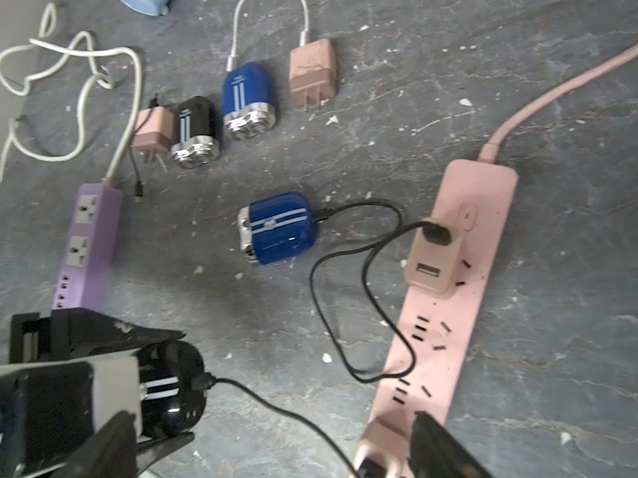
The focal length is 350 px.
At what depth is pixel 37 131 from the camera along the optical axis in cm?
52.6

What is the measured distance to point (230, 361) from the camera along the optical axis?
0.33 metres

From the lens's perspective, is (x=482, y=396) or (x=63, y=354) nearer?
(x=63, y=354)

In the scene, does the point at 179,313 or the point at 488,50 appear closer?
the point at 488,50

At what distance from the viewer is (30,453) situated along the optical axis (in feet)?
0.36

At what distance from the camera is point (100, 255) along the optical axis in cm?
39.9

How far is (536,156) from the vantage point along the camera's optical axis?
0.28 metres

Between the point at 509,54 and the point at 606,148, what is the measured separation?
0.318 feet

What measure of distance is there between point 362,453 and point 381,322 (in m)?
0.10

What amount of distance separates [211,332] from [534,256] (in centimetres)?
28.0

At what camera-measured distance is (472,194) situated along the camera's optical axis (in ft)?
0.85

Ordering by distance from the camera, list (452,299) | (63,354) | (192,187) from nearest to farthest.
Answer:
1. (63,354)
2. (452,299)
3. (192,187)

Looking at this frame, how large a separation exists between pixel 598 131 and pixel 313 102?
22.1 cm

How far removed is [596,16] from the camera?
0.28 meters

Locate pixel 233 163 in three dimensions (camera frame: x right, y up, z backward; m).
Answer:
(-0.096, 0.077, -0.373)

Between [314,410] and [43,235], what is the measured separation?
461 millimetres

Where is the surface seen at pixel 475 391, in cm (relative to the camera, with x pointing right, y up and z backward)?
(10.7, -10.0, -26.5)

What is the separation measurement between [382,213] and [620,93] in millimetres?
176

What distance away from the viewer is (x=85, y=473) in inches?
2.96

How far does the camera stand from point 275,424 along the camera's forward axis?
309mm

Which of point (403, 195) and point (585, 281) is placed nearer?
point (585, 281)

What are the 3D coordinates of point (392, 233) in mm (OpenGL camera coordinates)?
(58, 5, -298)

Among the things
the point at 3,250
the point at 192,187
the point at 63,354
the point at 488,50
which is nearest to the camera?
the point at 63,354
